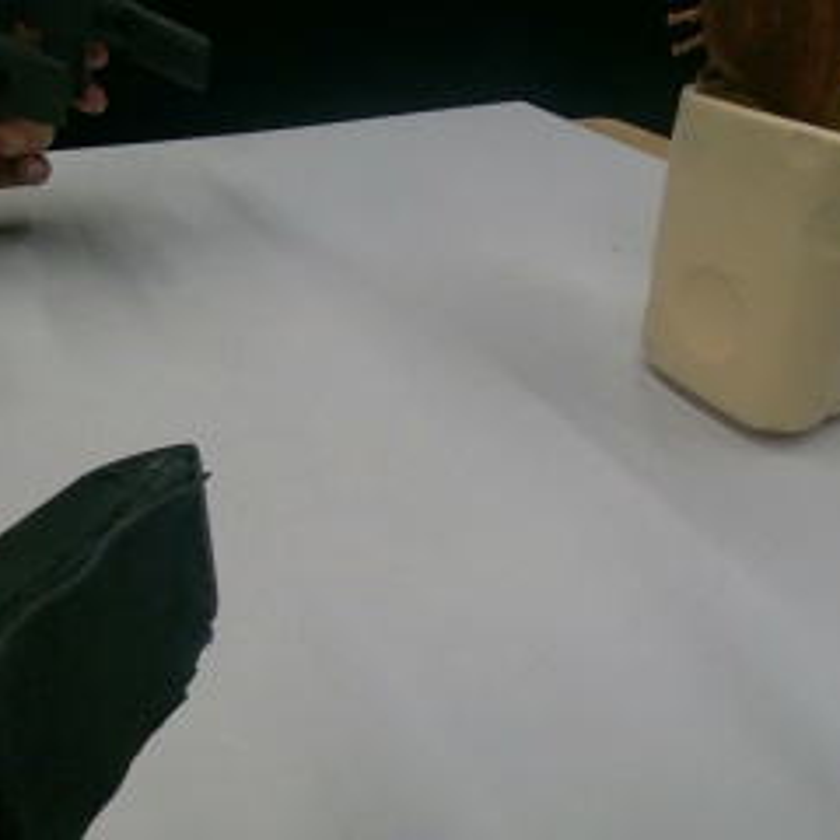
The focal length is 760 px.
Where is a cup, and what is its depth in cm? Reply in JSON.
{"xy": [803, 246], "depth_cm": 23.2}
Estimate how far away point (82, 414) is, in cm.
27.3
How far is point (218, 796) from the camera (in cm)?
16.3
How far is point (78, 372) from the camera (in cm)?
29.5
